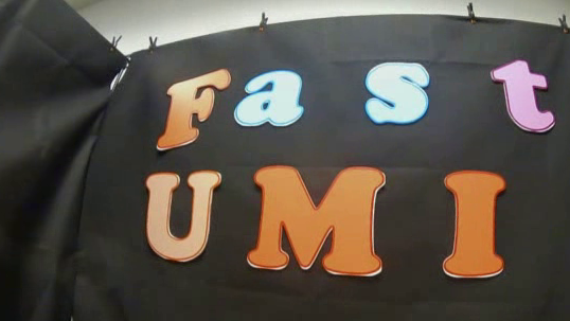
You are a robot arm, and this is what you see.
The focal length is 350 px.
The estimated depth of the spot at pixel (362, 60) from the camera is 103 cm.
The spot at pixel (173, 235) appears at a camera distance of 98 cm.
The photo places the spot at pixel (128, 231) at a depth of 106 cm.
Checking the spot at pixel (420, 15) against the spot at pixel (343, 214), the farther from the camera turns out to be the spot at pixel (420, 15).
